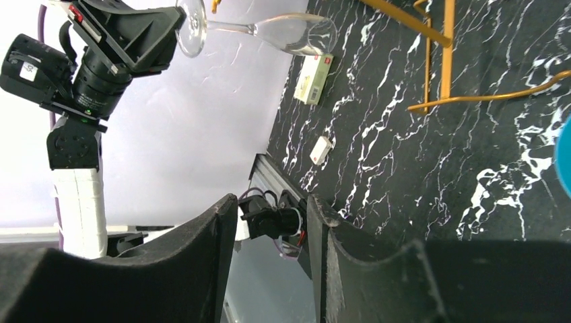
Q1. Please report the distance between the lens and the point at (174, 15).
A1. 31.1 centimeters.

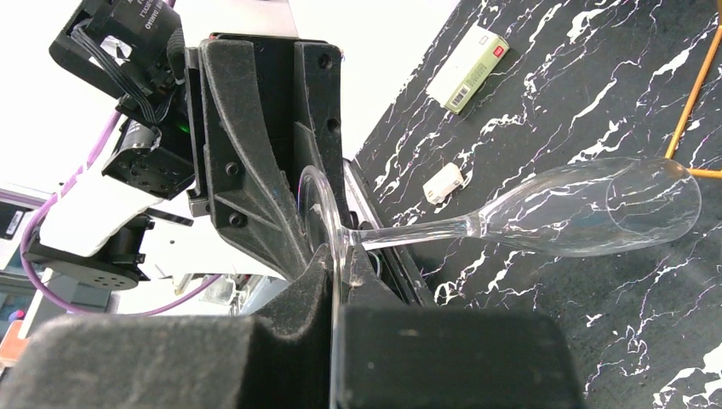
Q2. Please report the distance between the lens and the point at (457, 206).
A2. 49.1 centimeters.

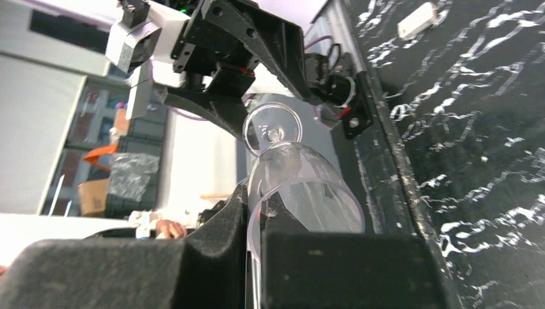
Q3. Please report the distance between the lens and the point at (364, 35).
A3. 58.0 centimeters.

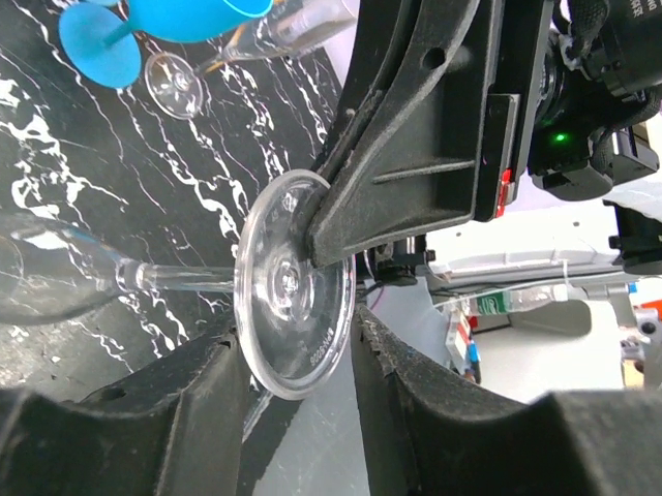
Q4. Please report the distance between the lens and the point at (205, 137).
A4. 47.2 centimeters.

